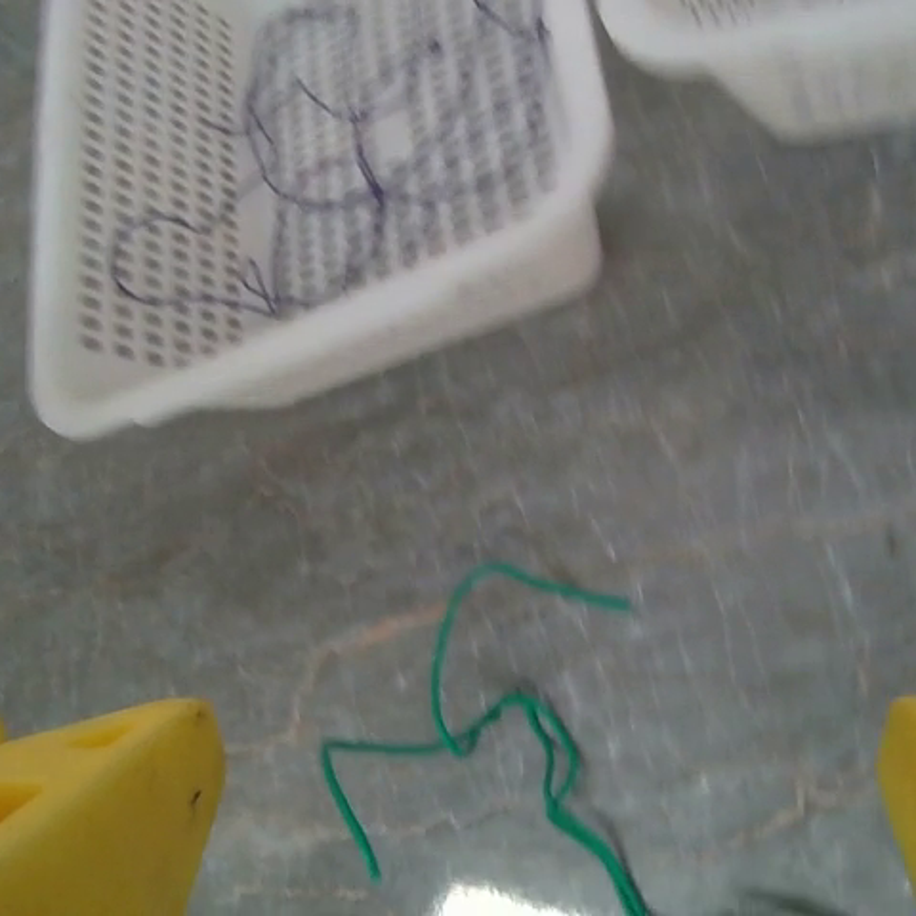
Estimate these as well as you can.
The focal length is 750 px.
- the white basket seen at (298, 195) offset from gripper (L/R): left by 138 mm
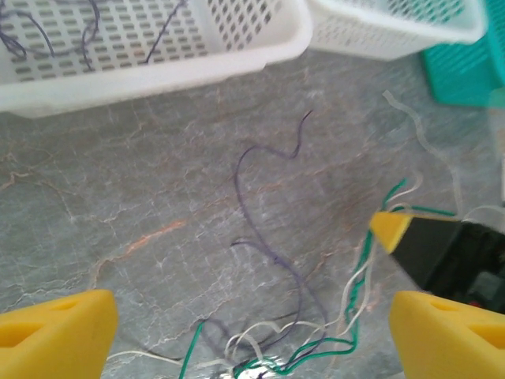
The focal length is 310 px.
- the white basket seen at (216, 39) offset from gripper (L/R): left by 39 mm
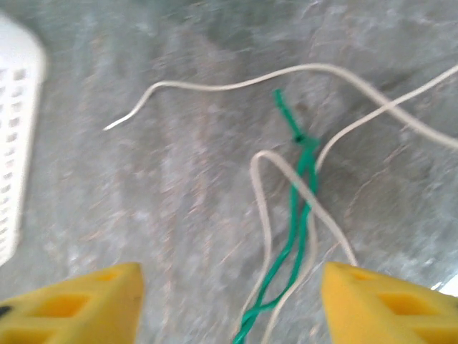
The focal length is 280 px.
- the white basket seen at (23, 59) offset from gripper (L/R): left by 120 mm
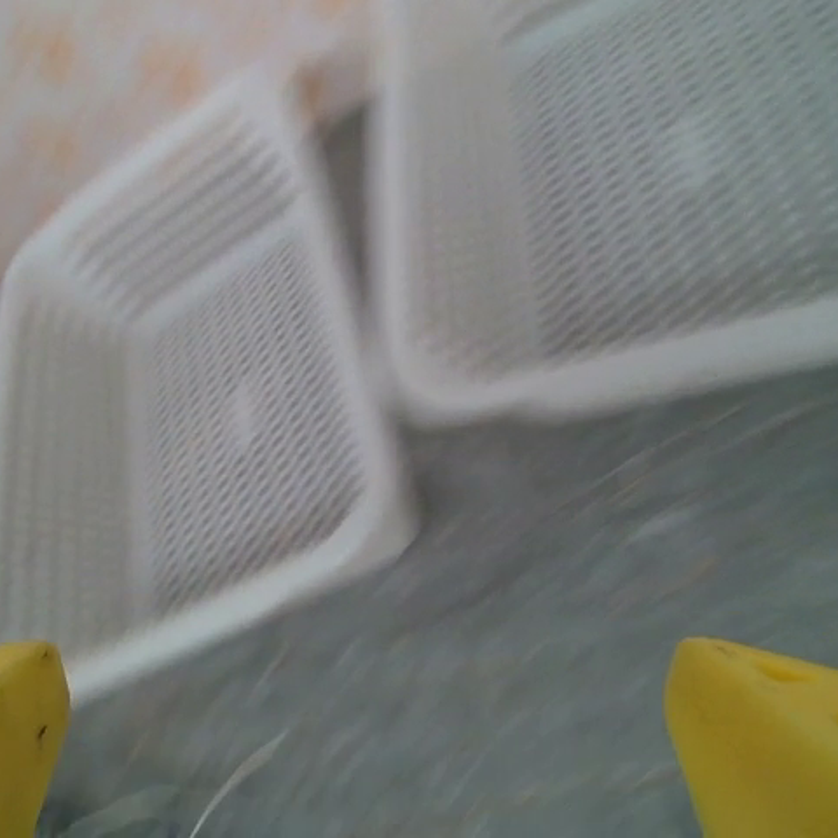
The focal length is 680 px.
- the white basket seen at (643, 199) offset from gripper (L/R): right by 148 mm
